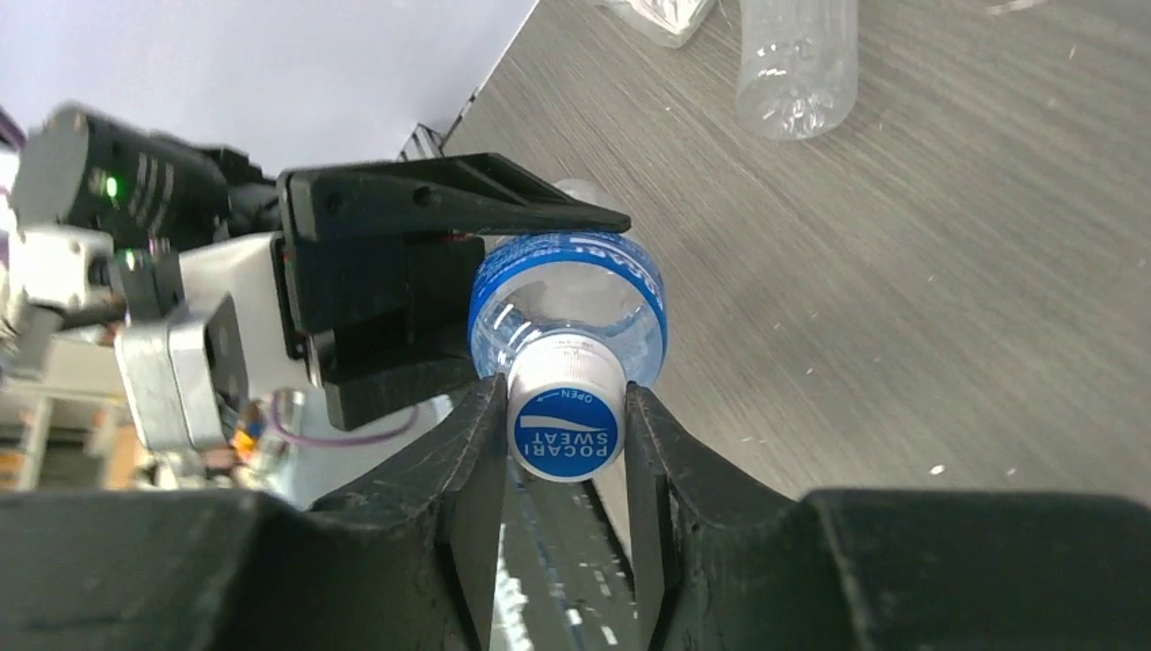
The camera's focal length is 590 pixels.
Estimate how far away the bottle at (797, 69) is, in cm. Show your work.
True span ≈ 6.0 cm
Edges: (740, 69), (857, 69)
Apparent span = 857 − 740 = 117 px
Distance = focal length × true span ÷ apparent span = 590 × 6.0 ÷ 117 = 30.3 cm
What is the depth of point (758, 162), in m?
0.386
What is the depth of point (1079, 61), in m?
0.273
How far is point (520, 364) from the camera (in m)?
0.146
